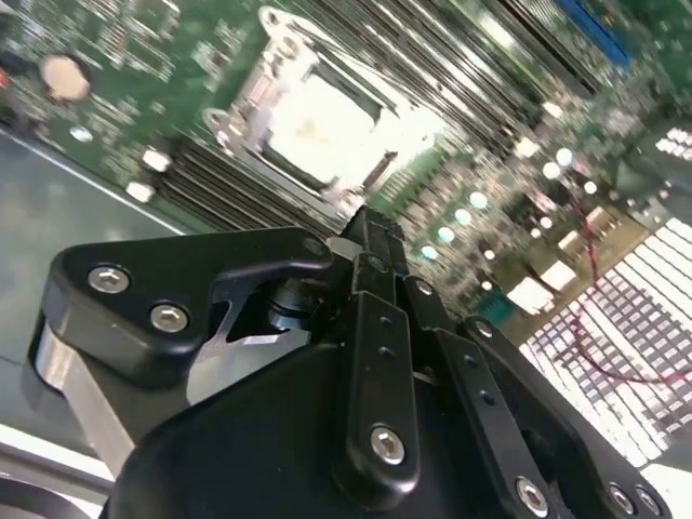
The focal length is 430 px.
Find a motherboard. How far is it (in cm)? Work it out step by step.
Pixel: (477, 119)
Edges: (68, 157), (681, 157)
Span in pixels = 681 − 68 = 613 px
Physical span ≈ 31.5 cm
Distance from the camera = focal length × physical span / span in pixels = 430 × 31.5 / 613 = 22.1 cm
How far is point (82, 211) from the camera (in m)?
0.211
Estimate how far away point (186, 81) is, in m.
0.212
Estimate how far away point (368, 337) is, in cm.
8.7
